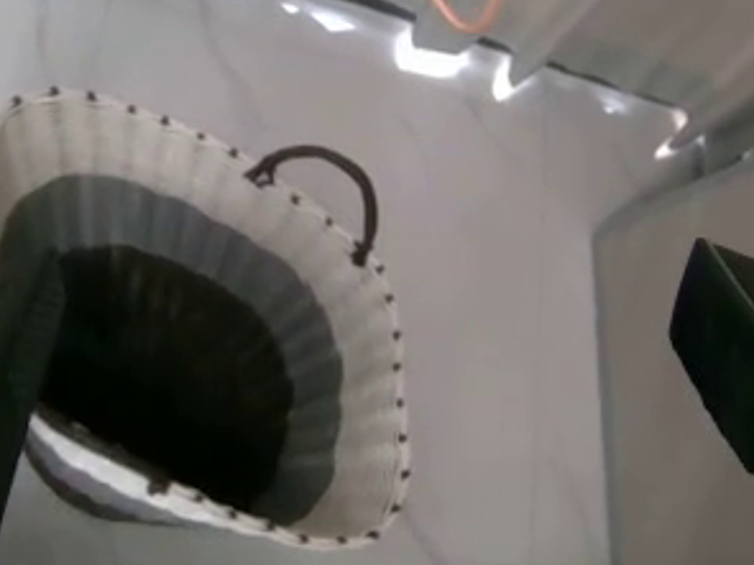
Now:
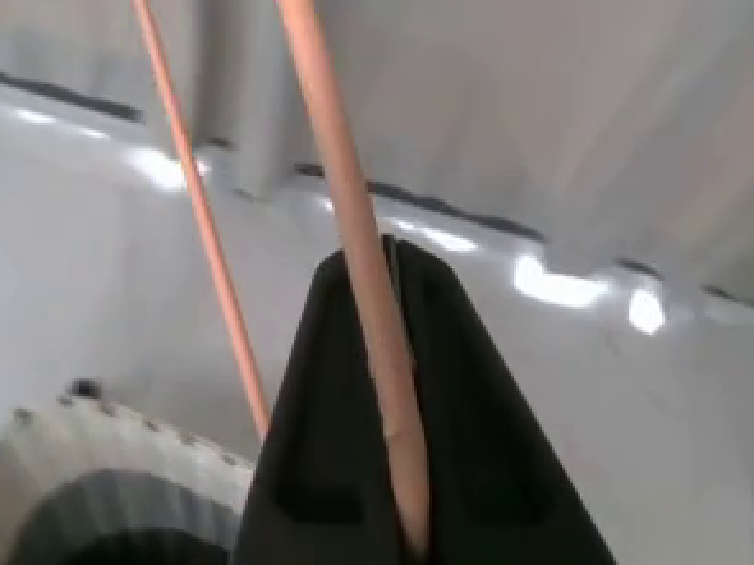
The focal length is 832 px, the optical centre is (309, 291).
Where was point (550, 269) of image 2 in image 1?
[420, 46]
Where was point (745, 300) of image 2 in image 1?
[579, 74]
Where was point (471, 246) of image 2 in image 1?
[351, 26]
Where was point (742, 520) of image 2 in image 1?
[576, 250]
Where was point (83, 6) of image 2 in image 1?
out of view
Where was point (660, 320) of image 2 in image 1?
[510, 91]
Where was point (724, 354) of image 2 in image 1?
[562, 120]
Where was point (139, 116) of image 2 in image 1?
out of view
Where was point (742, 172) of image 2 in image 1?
out of view
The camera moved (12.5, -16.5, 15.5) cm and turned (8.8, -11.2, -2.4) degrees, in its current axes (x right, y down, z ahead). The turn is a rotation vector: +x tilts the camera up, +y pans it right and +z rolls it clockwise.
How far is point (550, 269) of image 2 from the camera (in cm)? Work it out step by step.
Same point in image 1: (420, 46)
Lens distortion: small
Without the rotation = (420, 46) rotated by (-8.8, 11.2, 2.4) degrees = (594, 180)
Parallax in y = 180 − 269 = -89 px
Pixels from centre = 180 − 291 = -111 px
Depth = (focal length × move down − pixels from centre × move ahead) ÷ parallax = (832 × (-16.5) − (-111) × 15.5) ÷ (-89) = (-13728 − (-1720.5)) ÷ (-89) = -12007.5 ÷ (-89) = 134.9 cm
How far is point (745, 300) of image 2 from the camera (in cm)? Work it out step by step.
Same point in image 1: (579, 74)
Lens distortion: small
Without the rotation = (579, 74) rotated by (-8.8, 11.2, 2.4) degrees = (770, 209)
Parallax in y = 209 − 300 = -91 px
Pixels from centre = 209 − 291 = -82 px
Depth = (focal length × move down − pixels from centre × move ahead) ÷ parallax = (832 × (-16.5) − (-82) × 15.5) ÷ (-91) = (-13728 − (-1271)) ÷ (-91) = -12457 ÷ (-91) = 136.9 cm
